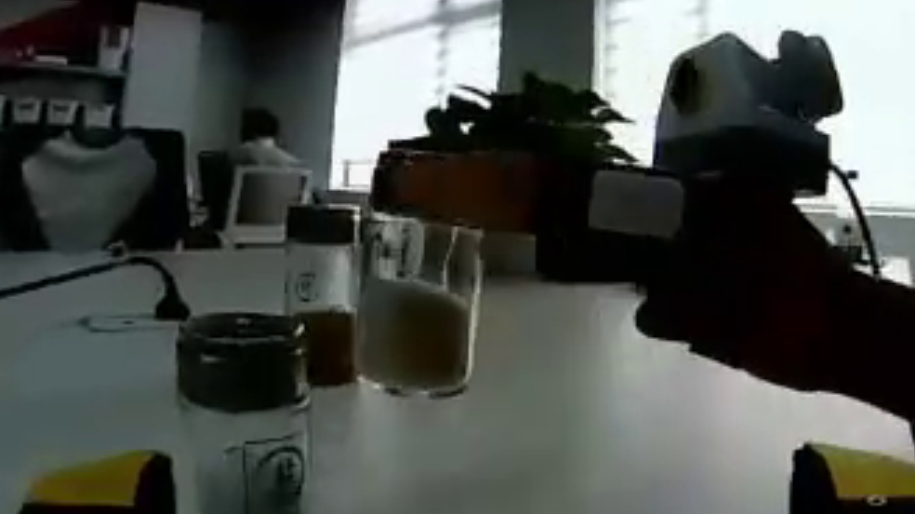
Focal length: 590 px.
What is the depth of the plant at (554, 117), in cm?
107.0
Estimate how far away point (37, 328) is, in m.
0.40
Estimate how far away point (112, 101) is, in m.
4.12
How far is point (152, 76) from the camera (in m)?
4.40
